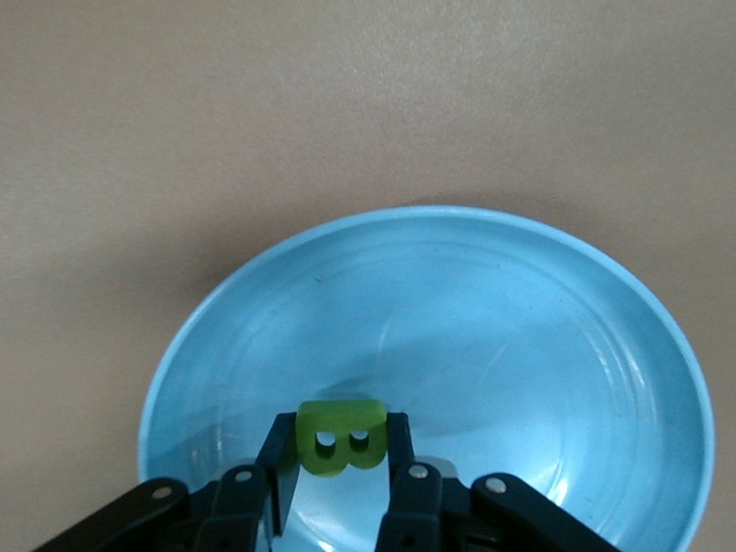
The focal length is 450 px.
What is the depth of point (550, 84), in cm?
14.4
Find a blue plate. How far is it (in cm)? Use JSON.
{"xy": [535, 365], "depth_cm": 16.1}
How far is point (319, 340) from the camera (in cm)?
16.1
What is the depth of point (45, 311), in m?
0.163
